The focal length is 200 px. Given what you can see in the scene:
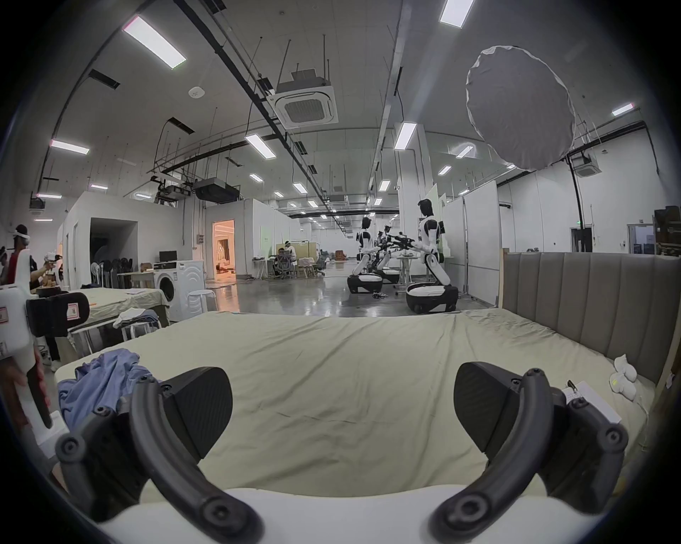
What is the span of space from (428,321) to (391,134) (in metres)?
7.409

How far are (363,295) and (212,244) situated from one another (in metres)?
6.697

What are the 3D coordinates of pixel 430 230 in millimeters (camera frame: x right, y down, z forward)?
(1148, -536, 2391)

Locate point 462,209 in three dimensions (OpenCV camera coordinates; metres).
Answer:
(2.165, -1.121, 3.057)

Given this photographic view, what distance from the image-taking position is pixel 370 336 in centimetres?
82.0

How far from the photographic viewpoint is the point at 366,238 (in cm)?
398.4

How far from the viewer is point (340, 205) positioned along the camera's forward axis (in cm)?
897.0

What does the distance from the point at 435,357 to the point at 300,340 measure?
0.526m

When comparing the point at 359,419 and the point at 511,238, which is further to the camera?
the point at 511,238

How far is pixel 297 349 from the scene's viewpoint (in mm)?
714

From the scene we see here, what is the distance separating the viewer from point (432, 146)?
6.144m

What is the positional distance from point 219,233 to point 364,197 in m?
6.663

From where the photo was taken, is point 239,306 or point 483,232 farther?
point 239,306

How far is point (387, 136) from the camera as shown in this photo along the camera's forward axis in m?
6.109

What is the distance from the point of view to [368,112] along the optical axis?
16.111 feet

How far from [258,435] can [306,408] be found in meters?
0.129

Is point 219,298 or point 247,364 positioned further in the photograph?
point 219,298

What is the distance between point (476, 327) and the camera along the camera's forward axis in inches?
30.60

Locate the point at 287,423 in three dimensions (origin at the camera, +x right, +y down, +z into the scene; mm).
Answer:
(-111, 318, 339)

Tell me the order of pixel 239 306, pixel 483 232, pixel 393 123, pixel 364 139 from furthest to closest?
1. pixel 364 139
2. pixel 393 123
3. pixel 239 306
4. pixel 483 232

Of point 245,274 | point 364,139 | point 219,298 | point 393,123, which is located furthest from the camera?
point 245,274

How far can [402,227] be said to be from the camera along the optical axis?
6.168m

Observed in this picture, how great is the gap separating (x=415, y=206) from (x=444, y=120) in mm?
3331
